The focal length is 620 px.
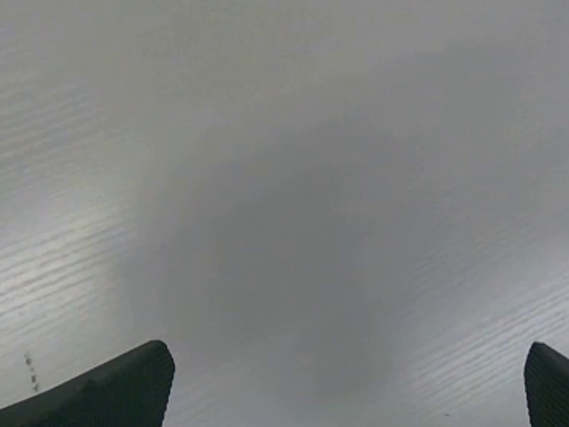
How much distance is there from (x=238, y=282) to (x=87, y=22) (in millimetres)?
145

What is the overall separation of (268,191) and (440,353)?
0.14 meters

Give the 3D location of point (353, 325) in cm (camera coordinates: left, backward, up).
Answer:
(-3.9, -34.3, -6.3)

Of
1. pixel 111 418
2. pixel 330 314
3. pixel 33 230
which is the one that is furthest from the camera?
pixel 330 314

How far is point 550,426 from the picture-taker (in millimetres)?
115

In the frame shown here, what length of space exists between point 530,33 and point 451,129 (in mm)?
79

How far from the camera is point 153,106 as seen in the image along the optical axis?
0.33 metres

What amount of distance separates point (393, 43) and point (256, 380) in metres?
0.20

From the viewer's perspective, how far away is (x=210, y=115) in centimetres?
33.1

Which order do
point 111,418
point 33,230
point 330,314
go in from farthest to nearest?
point 330,314, point 33,230, point 111,418

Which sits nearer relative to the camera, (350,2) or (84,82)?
(84,82)

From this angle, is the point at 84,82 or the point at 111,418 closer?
the point at 111,418

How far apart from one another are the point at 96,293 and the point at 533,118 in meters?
0.27

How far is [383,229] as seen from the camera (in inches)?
13.68

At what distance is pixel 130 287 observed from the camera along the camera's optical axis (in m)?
0.32

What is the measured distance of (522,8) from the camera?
36.6 centimetres

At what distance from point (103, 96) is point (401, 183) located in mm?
160

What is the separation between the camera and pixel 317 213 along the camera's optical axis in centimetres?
34.0

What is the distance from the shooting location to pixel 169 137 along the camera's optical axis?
32.7cm

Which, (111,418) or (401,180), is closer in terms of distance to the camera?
(111,418)

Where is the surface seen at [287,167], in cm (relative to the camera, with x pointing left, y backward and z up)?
(-0.3, -33.8, 2.4)

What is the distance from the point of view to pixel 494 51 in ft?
1.19

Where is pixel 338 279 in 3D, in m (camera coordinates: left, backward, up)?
(-0.030, -0.342, -0.037)
